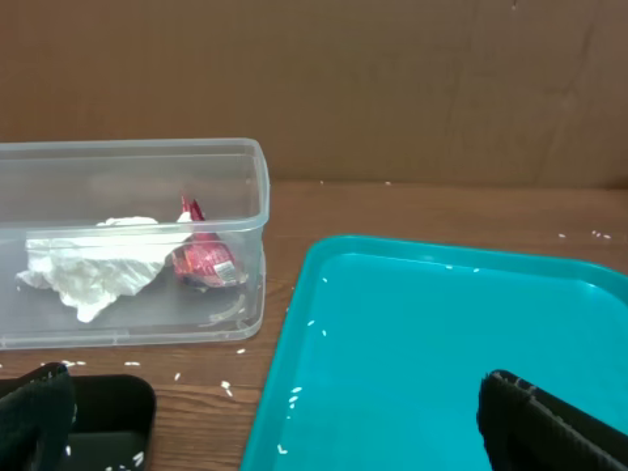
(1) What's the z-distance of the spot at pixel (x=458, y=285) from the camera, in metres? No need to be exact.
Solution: Its depth is about 0.41 metres.
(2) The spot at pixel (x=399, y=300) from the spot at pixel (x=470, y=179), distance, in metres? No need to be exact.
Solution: Around 0.31 metres.
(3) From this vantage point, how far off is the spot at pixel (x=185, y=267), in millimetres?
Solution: Roughly 312 millimetres.
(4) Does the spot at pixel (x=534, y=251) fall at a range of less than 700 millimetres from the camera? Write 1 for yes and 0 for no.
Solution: 1
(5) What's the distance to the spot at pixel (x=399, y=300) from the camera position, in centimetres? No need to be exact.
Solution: Estimated at 39 centimetres.
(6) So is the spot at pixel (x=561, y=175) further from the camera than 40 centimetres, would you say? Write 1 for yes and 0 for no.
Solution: 1
